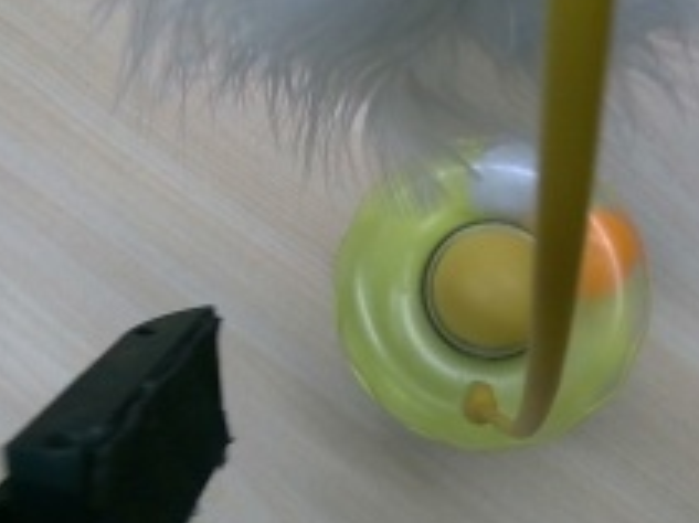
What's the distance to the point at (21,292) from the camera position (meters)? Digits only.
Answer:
0.255
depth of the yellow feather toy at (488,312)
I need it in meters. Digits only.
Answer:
0.182
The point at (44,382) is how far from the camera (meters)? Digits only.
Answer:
0.251
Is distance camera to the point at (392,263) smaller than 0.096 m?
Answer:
No
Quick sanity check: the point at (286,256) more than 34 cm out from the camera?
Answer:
No
